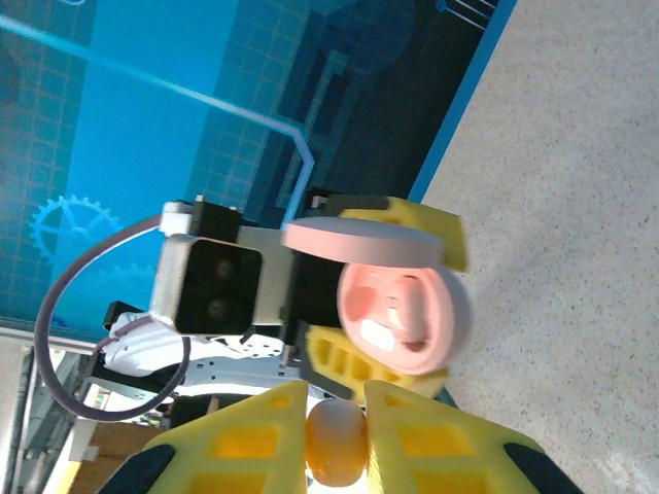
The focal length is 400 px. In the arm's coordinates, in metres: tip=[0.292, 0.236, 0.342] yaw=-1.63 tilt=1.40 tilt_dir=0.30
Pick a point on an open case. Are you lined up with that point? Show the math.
Open case: at (404, 309)
Spot straight below the gripper: (337, 400)
Gap right in the image ≈ -0.007 m (measured parallel to the ground, though from here the point appears right of the landing spot)
Gap up in the image ≈ 0.037 m
Image right, in the arm's axes = (cos(yaw), sin(yaw)) = (cos(-1.63), sin(-1.63)) = (-0.059, -0.998)
Image up, in the arm's axes = (-sin(yaw), cos(yaw)) = (0.998, -0.059)
Move = gap right × image right + gap up × image up = -0.007 × (-0.059, -0.998) + 0.037 × (0.998, -0.059) = (0.037, 0.005) m
Goal = tip + move = (0.292, 0.236) + (0.037, 0.005) = (0.329, 0.241) m
Length of the move = √(0.037² + 0.005²) = 0.037 m
Lined up (within 0.02 m)? 0.037 ≥ 0.02, so no
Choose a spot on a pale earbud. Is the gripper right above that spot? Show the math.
Pale earbud: at (335, 445)
Spot straight below the gripper: (337, 400)
Gap right in the image ≈ 0.007 m
Gap up in the image ≈ -0.012 m
Image right, in the arm's axes = (cos(yaw), sin(yaw)) = (cos(-1.63), sin(-1.63)) = (-0.059, -0.998)
Image up, in the arm's axes = (-sin(yaw), cos(yaw)) = (0.998, -0.059)
Move = gap right × image right + gap up × image up = 0.007 × (-0.059, -0.998) + (-0.012) × (0.998, -0.059) = (-0.012, -0.006) m
Goal = tip + move = (0.292, 0.236) + (-0.012, -0.006) = (0.280, 0.230) m
Length of the move = √((-0.012)² + (-0.006)²) = 0.013 m
Lined up (within 0.02 m)? 0.013 < 0.02, so yes
